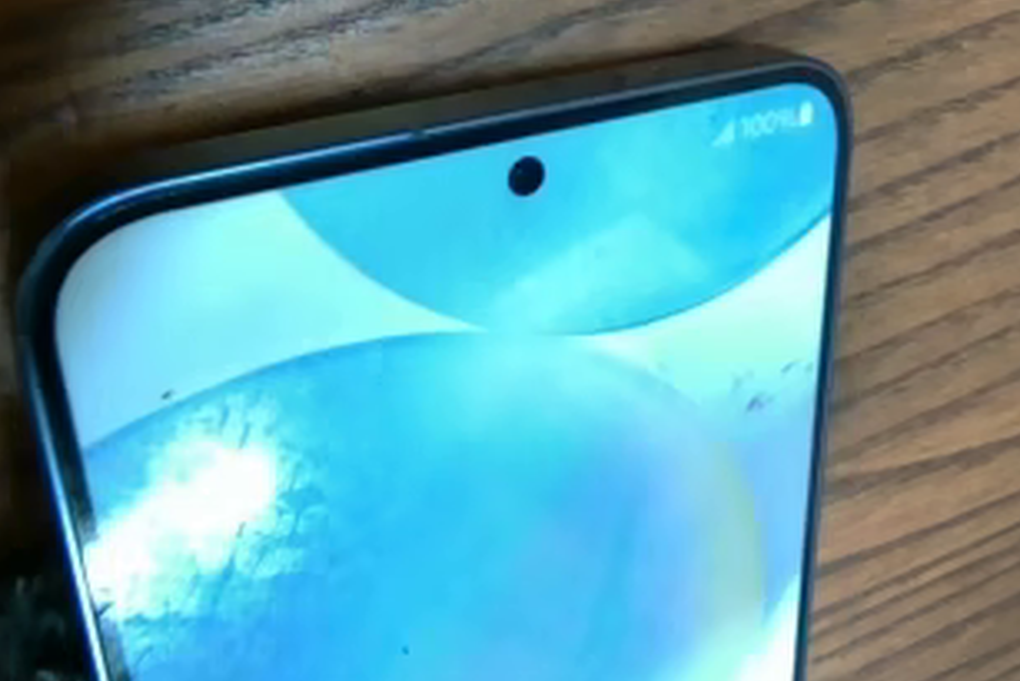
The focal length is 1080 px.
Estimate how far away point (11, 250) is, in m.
0.085
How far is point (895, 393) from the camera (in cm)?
13.9
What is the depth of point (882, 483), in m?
0.143
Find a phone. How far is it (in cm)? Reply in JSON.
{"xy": [430, 327], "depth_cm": 9.4}
